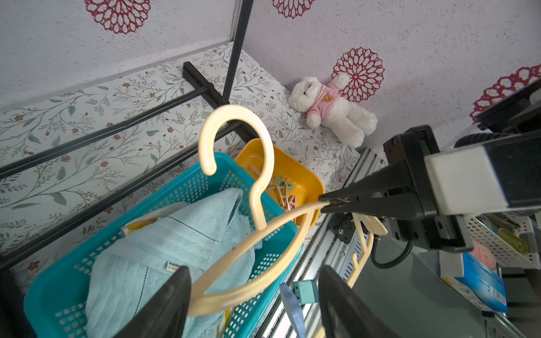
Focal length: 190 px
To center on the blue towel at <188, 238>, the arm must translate left.
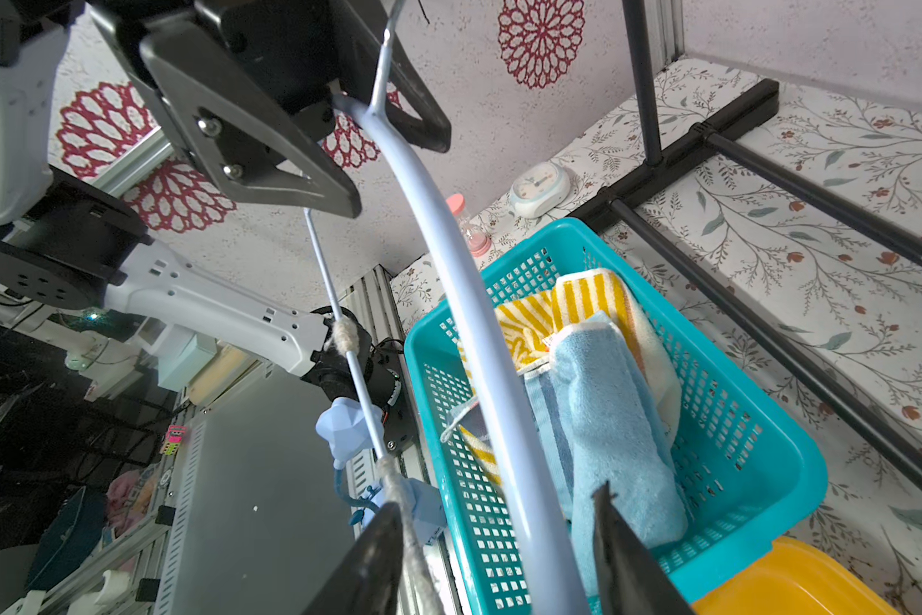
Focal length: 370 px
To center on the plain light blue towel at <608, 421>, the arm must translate right.
